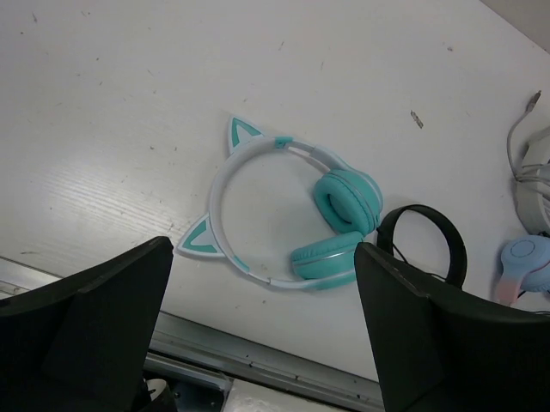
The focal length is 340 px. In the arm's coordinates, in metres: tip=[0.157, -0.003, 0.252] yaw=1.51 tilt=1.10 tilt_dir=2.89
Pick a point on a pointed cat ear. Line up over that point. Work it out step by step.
Pointed cat ear: at (198, 242)
Where the gripper would land: (192, 261)
Gap right in the image ≈ 0.002 m
Gap up in the image ≈ 0.019 m
Image right, in the arm's axes = (cos(yaw), sin(yaw)) = (cos(1.51), sin(1.51)) = (0.061, 0.998)
Image up, in the arm's axes = (-sin(yaw), cos(yaw)) = (-0.998, 0.061)
Move = gap right × image right + gap up × image up = 0.002 × (0.061, 0.998) + 0.019 × (-0.998, 0.061) = (-0.019, 0.003) m
New position = tip + move = (0.157, -0.003) + (-0.019, 0.003) = (0.138, 0.000) m
Length of the move = √((-0.019)² + 0.003²) = 0.019 m
Lined up before the move (within 0.02 m)? 0.019 < 0.02, so yes
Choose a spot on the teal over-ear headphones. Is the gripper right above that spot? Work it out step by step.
Teal over-ear headphones: at (346, 193)
Where the gripper would land: (192, 261)
Gap right in the image ≈ 0.155 m
Gap up in the image ≈ 0.077 m
Image right, in the arm's axes = (cos(yaw), sin(yaw)) = (cos(1.51), sin(1.51)) = (0.061, 0.998)
Image up, in the arm's axes = (-sin(yaw), cos(yaw)) = (-0.998, 0.061)
Move = gap right × image right + gap up × image up = 0.155 × (0.061, 0.998) + 0.077 × (-0.998, 0.061) = (-0.067, 0.159) m
New position = tip + move = (0.157, -0.003) + (-0.067, 0.159) = (0.090, 0.156) m
Length of the move = √((-0.067)² + 0.159²) = 0.173 m
Lined up (within 0.02 m)? 0.173 ≥ 0.02, so no
